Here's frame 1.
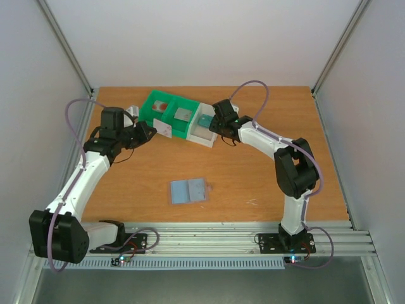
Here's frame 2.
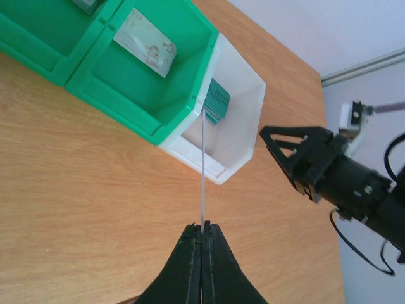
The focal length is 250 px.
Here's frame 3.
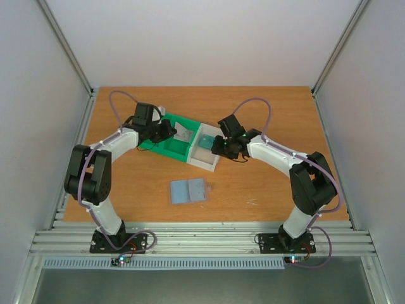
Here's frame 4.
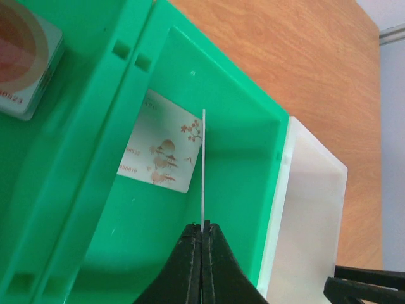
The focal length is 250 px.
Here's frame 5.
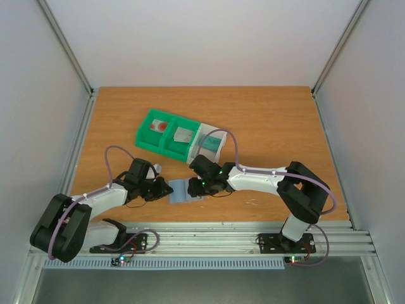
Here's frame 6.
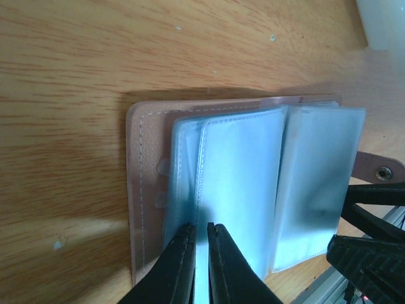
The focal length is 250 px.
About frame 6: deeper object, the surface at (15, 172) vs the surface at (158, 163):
surface at (158, 163)
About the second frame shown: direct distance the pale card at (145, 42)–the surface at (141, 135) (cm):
14.0
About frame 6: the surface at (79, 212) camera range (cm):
7.3
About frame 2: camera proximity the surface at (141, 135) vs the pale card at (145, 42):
surface at (141, 135)
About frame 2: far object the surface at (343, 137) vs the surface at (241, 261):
surface at (241, 261)
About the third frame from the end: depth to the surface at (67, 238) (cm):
8.4
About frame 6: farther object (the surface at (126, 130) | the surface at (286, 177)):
surface at (286, 177)
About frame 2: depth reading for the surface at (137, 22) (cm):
33.8
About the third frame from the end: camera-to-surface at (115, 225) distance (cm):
17.2
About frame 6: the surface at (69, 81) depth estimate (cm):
6.3
